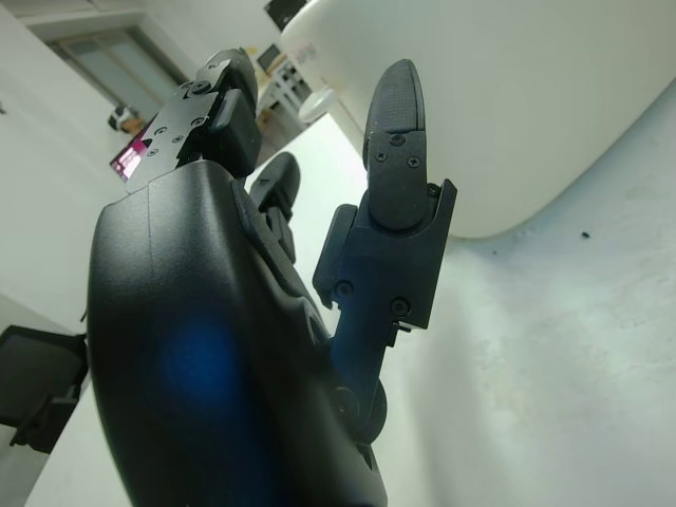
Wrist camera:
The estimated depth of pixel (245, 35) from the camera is 3.384 m.
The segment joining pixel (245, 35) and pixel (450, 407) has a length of 4.110 m.
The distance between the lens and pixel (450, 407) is 0.154 m.
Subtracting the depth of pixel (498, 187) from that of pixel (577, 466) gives -0.062 m.
